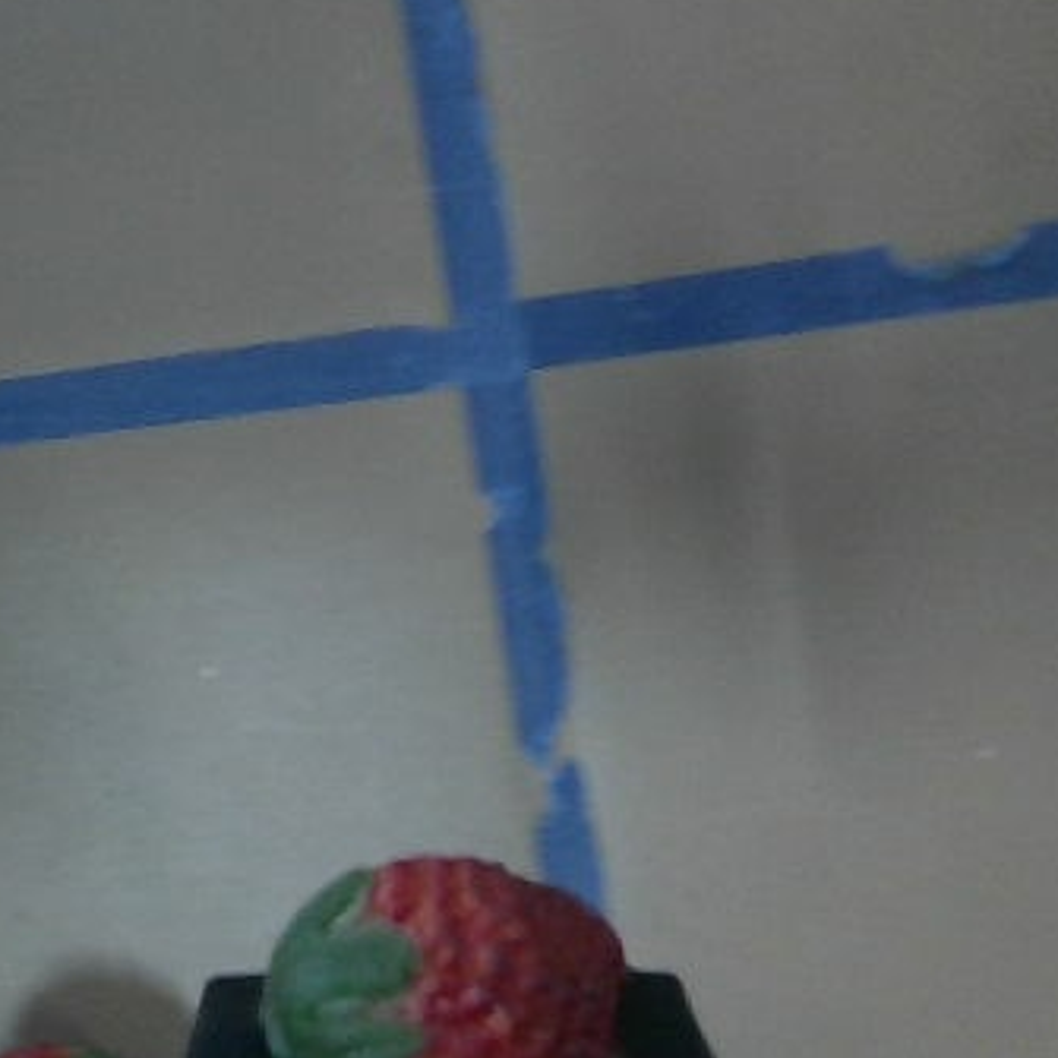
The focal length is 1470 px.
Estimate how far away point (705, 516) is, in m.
0.205
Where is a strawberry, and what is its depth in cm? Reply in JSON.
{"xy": [437, 1015], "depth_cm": 13.5}
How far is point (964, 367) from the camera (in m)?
0.194
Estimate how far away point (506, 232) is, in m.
0.200
